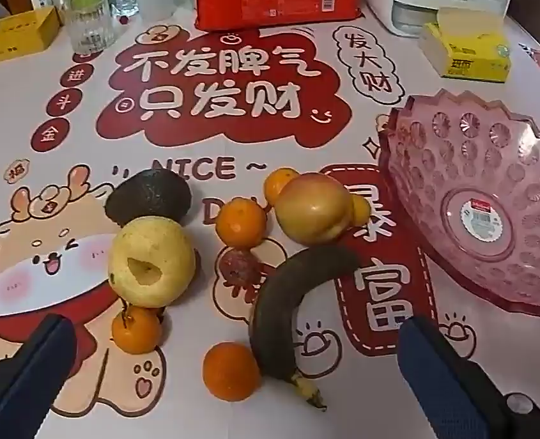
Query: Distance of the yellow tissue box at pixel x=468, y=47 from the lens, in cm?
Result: The depth of the yellow tissue box at pixel x=468, y=47 is 51.0 centimeters.
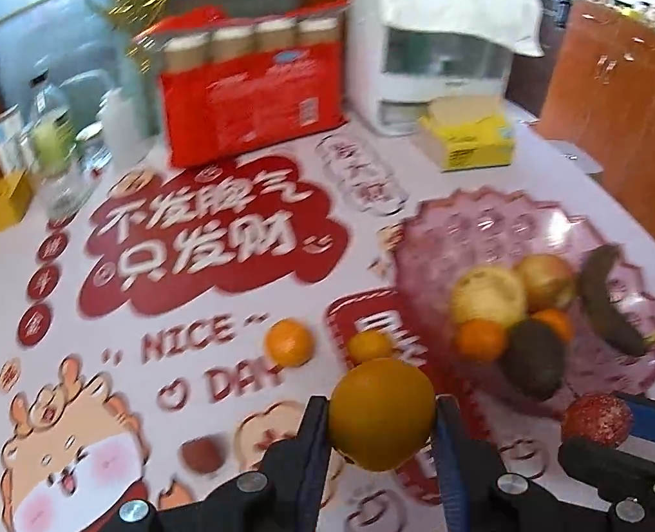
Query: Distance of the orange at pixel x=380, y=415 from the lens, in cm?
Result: The depth of the orange at pixel x=380, y=415 is 9.9 centimeters.
